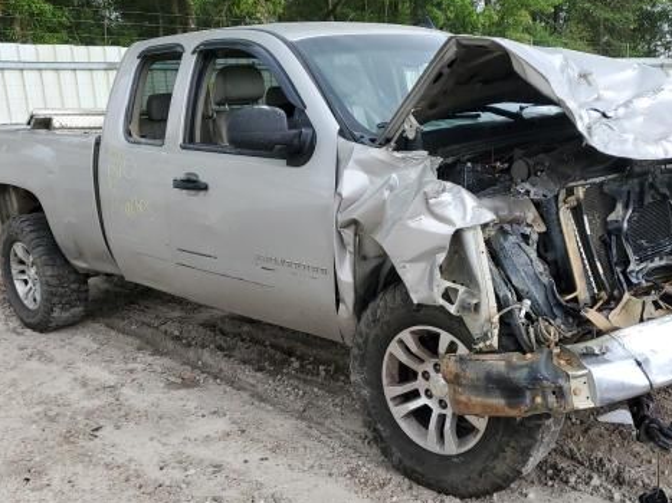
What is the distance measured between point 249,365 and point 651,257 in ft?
8.10

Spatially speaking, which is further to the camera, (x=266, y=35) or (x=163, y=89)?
(x=163, y=89)

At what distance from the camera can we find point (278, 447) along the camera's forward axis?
12.2 feet

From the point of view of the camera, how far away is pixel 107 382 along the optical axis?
4.67m

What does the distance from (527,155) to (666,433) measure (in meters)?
1.28

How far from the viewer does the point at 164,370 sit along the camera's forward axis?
4.82 metres

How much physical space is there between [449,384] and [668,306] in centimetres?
118

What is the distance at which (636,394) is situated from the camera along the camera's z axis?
2.62 metres

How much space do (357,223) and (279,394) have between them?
56.5 inches

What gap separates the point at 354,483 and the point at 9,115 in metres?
10.3

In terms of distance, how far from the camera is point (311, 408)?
4089mm

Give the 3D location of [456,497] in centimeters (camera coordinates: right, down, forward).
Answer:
(50, 103, 313)

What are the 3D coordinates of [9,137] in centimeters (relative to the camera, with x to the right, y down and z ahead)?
(-240, -84, 574)

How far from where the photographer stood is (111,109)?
16.1 feet

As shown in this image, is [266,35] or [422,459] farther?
[266,35]

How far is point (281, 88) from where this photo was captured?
394cm

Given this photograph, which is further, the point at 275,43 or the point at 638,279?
the point at 275,43

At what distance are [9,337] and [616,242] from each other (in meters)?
4.38

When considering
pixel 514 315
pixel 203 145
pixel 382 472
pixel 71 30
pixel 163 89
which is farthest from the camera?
pixel 71 30

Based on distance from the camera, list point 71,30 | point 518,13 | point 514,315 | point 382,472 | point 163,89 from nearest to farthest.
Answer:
point 514,315 → point 382,472 → point 163,89 → point 71,30 → point 518,13

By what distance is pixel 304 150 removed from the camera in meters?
3.53

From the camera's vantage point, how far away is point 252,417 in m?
4.06

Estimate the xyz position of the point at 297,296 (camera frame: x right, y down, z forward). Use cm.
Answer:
(-19, 22, 373)
